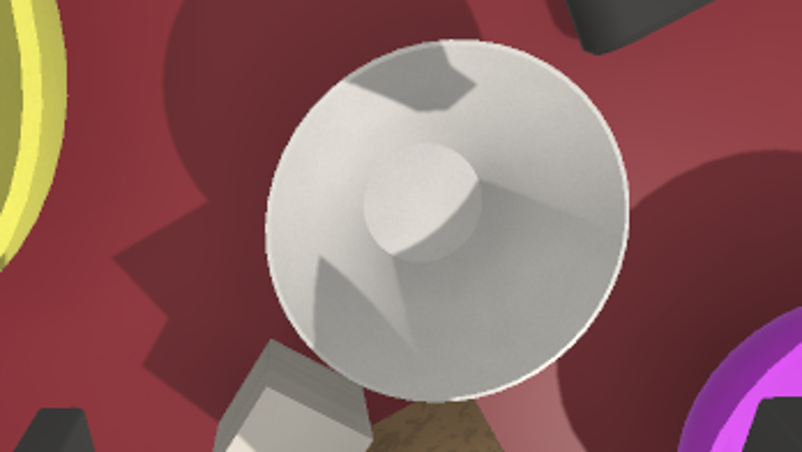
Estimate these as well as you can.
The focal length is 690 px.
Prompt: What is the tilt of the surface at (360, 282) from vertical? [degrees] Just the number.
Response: 34

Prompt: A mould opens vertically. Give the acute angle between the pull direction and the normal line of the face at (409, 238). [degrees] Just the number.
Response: 0

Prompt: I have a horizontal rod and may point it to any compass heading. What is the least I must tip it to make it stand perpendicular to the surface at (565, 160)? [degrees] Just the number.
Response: 33

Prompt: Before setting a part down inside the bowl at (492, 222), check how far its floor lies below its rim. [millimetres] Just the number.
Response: 36

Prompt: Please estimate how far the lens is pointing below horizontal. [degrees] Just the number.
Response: 74

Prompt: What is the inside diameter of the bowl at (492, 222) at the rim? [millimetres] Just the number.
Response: 79

